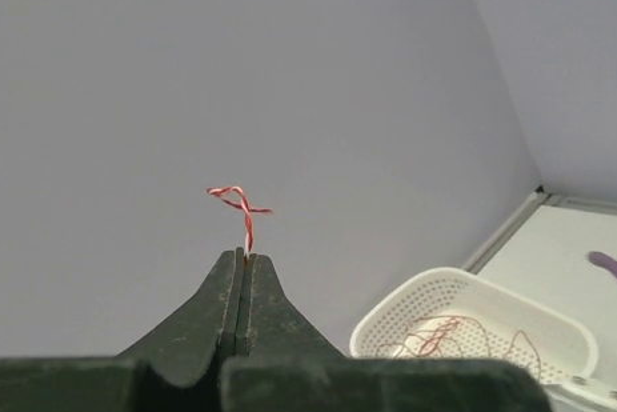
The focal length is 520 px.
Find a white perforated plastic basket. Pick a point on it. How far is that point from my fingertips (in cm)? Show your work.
Where the fingertips would meet: pixel (247, 262), depth ≈ 14.9 cm
White perforated plastic basket: pixel (552, 347), depth ≈ 74.8 cm
Forward = object depth − fingertip depth = 74.8 − 14.9 = 59.9 cm
Right of the fingertips ≈ 41.7 cm
Down from the fingertips ≈ 18.9 cm
Total distance = √(forward² + right² + down²) = √(59.9² + 41.7² + 18.9²) = 75.4 cm
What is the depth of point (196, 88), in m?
0.71
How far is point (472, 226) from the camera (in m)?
1.02
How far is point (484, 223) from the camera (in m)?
1.04
